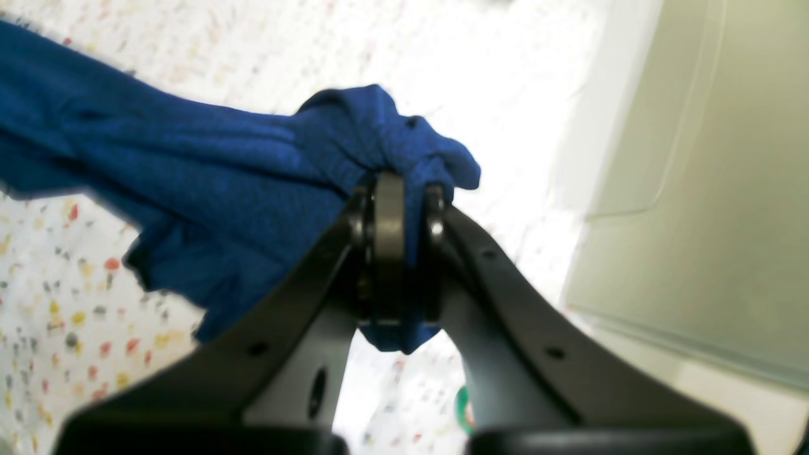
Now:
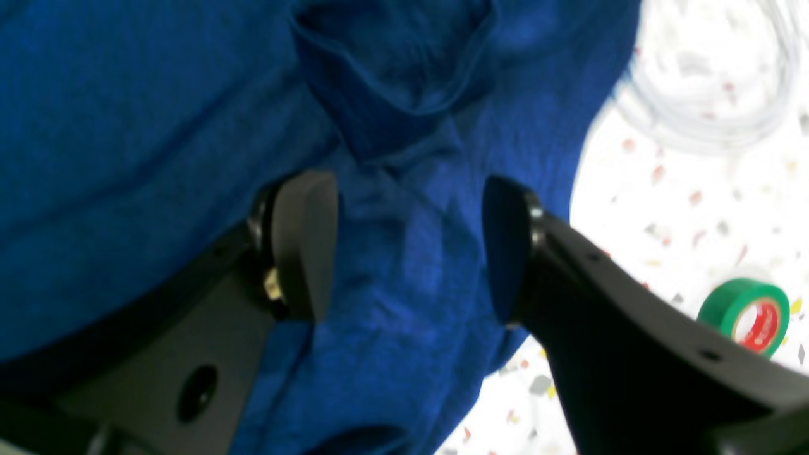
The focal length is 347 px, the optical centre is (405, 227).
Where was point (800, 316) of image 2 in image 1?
hidden
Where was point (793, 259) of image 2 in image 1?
hidden
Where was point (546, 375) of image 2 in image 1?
[372, 432]
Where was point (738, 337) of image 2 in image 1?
[475, 418]
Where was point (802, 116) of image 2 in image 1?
hidden
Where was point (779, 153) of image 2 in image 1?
hidden
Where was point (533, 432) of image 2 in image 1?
out of view
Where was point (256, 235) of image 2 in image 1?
on the gripper
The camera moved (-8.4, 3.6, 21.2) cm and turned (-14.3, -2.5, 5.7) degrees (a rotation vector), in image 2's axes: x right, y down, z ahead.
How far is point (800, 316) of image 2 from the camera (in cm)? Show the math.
In image 1: hidden, so can't triangulate
Depth ~ 21.1 cm
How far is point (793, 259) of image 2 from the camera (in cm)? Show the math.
In image 1: hidden, so can't triangulate
Depth ~ 20.3 cm
